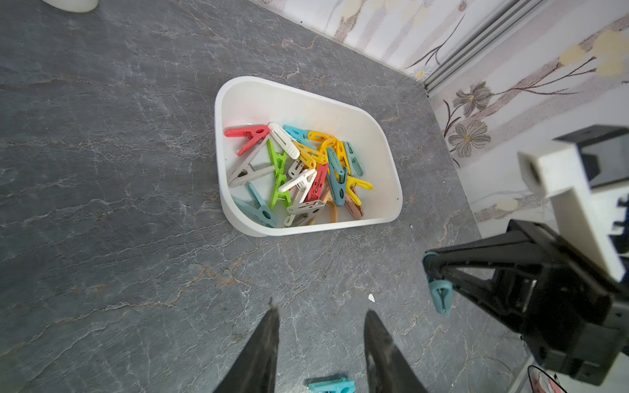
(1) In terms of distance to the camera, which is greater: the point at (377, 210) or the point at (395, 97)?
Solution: The point at (395, 97)
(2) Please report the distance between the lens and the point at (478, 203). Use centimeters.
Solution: 64.3 centimeters
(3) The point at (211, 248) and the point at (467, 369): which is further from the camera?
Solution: The point at (467, 369)
